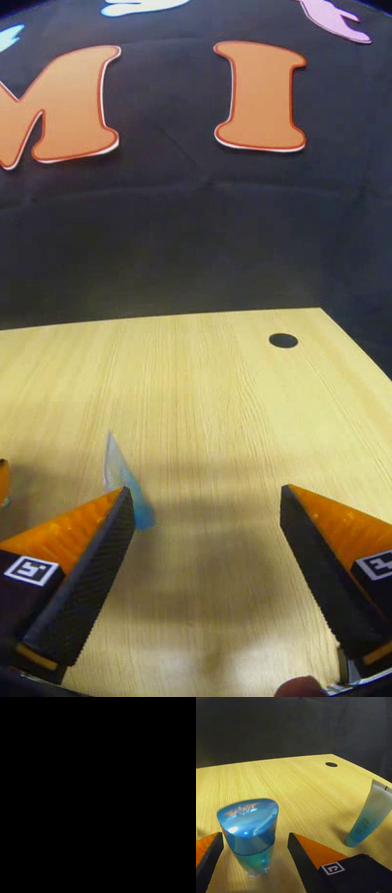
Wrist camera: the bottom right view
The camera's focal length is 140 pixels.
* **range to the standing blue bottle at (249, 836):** 8.3 centimeters
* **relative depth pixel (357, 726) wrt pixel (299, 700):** 26.6 centimeters
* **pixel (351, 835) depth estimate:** 20.4 centimeters
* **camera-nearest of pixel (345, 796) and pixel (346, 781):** Pixel (345, 796)
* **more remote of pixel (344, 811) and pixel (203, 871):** Pixel (344, 811)
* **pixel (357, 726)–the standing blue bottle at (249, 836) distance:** 90.1 centimeters
